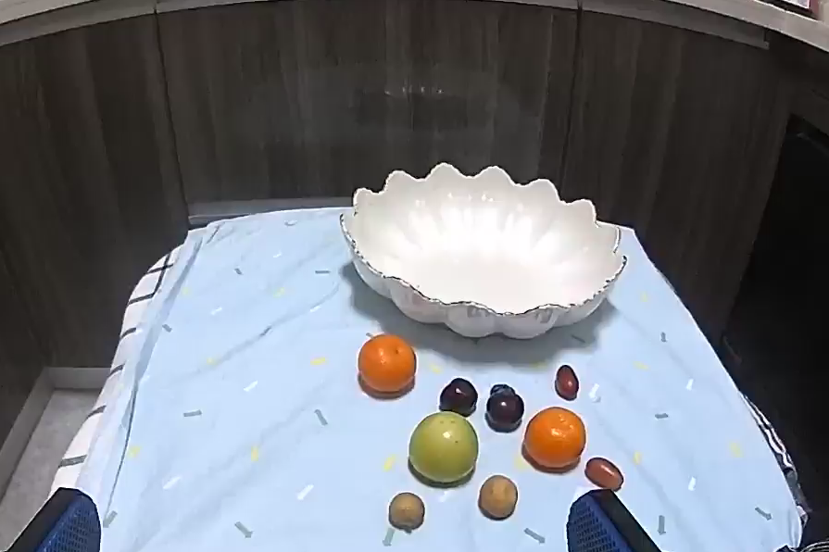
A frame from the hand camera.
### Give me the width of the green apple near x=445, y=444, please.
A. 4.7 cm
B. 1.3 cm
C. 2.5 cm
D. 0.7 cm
A. 4.7 cm

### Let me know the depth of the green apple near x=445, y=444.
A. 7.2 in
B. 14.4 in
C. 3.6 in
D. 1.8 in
B. 14.4 in

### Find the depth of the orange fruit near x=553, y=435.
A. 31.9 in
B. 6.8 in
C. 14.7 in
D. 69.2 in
C. 14.7 in

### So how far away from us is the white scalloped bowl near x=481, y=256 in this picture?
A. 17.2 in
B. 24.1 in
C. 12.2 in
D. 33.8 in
B. 24.1 in

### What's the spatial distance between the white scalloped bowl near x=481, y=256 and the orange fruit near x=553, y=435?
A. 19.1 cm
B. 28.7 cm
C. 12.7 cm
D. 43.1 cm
B. 28.7 cm

